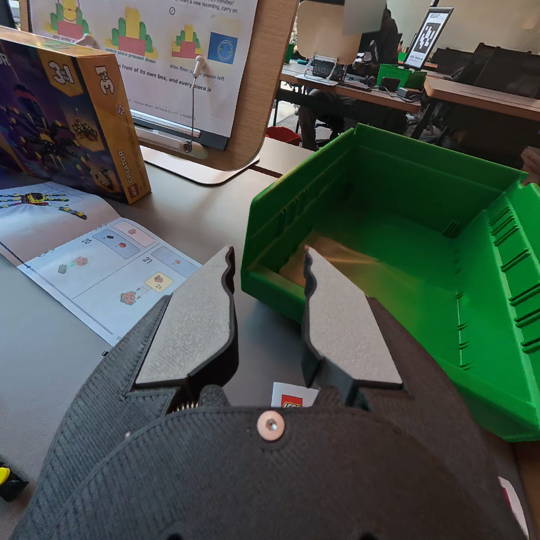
Please verify whether the lens is less than 0.1 metres from the lego box at pixel (67,117). Yes or no?

no

Tell me: the green bin at pixel (292,204) or the printed instruction sheet at pixel (181,58), which is nearer the camera? Tell me briefly.

The green bin, I think.

From where this photo was taken, how far away is the open instruction booklet at pixel (96,263)? Tell me briefly.

I'd say 0.216 metres.

Along the camera's viewing axis, how much farther is pixel (511,6) than pixel (116,521)? Tell me briefly.

Something like 4.178 metres.

Distance from camera to pixel (314,93) minus distance to pixel (44,63): what is it? Tell me briefly.

About 1.194 metres.

Pixel (501,470) — depth? Tell me briefly.

Close to 0.150 metres.

Tell me the distance from the viewpoint to pixel (99,303). Tell me briefly.

Roughly 0.192 metres.

